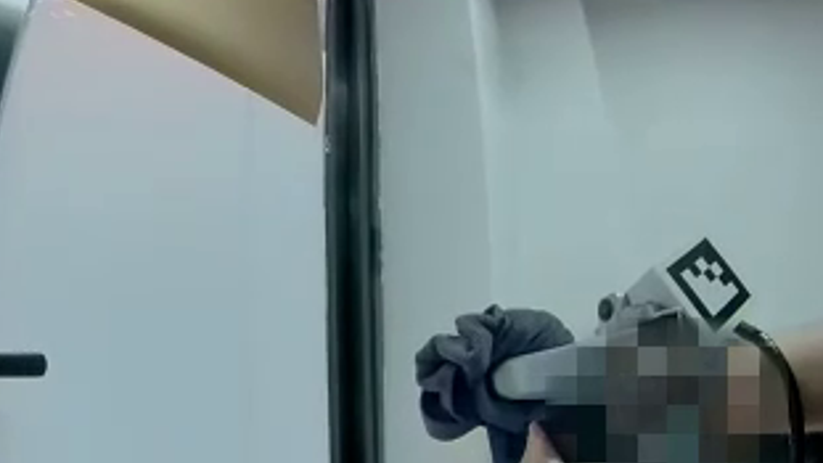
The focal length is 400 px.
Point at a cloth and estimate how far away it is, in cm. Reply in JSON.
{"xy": [456, 363], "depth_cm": 24.9}
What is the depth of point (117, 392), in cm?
48.0
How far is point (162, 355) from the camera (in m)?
0.547
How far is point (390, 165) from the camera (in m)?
0.985
